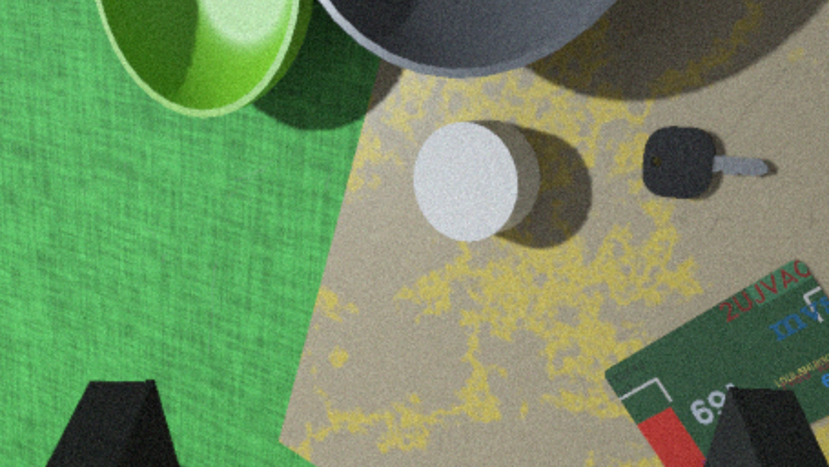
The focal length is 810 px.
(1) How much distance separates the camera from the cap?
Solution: 30.5 cm.
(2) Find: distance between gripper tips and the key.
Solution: 17.7 cm.
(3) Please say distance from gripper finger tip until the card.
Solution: 18.2 cm.
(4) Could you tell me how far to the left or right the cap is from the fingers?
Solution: 1.1 cm right.
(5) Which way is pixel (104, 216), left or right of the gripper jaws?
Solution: Left.
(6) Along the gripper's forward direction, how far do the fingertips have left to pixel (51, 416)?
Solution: 26.5 cm.
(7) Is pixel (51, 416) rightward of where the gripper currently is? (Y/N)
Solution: N.
